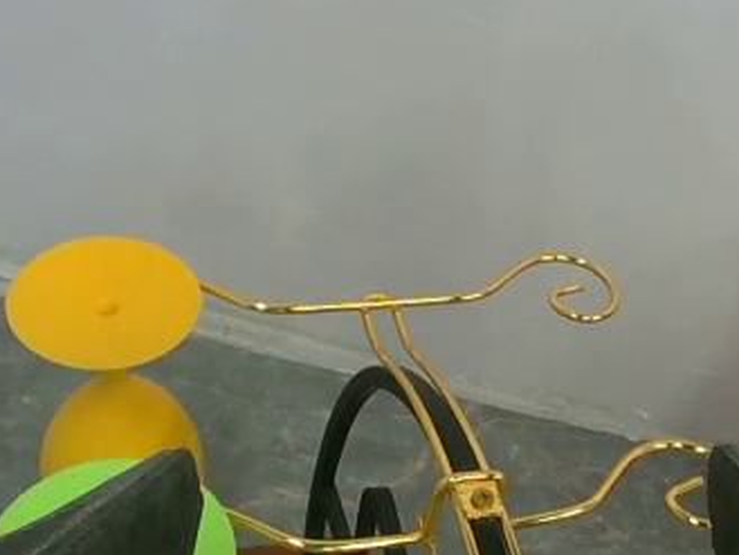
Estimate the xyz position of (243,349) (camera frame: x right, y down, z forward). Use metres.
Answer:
(-0.096, 0.056, 0.690)

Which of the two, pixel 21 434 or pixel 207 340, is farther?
pixel 207 340

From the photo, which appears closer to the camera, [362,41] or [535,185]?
[362,41]

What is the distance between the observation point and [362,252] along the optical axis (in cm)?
62.6

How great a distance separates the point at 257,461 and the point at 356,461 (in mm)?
71

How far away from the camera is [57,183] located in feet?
2.078

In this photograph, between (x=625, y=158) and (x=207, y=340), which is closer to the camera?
(x=625, y=158)

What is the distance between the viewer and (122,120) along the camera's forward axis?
588 mm

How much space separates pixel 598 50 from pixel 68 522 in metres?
0.450

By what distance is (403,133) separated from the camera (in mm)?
555

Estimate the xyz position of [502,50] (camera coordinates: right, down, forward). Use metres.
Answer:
(0.077, -0.129, 0.508)

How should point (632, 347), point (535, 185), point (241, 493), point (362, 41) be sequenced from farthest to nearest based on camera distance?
point (632, 347) > point (241, 493) > point (535, 185) > point (362, 41)

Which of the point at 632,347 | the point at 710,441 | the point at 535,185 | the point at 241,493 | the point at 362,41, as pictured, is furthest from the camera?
the point at 710,441

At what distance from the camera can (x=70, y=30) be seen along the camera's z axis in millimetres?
550

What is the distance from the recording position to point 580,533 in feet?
2.082

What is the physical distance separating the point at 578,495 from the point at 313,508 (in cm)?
26.1

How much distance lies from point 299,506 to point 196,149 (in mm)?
249

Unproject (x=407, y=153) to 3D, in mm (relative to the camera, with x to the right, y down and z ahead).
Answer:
(25, -78, 565)

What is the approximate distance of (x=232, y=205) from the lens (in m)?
0.618

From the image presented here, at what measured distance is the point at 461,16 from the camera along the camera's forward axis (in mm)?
498

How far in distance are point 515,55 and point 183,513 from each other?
0.419 m

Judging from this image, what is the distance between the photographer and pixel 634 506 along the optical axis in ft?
2.171

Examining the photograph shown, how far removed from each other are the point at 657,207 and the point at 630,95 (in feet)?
0.279
